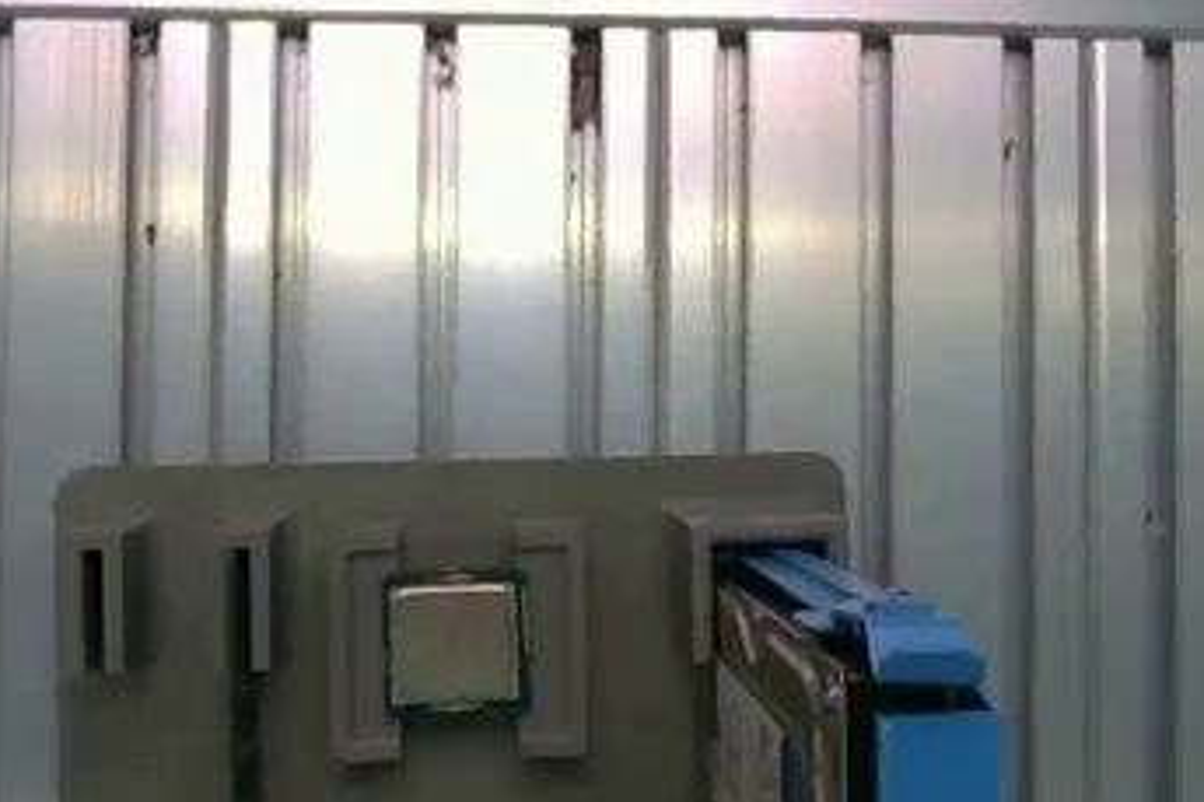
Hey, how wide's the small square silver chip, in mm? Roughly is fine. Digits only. 33
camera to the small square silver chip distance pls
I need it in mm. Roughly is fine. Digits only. 352
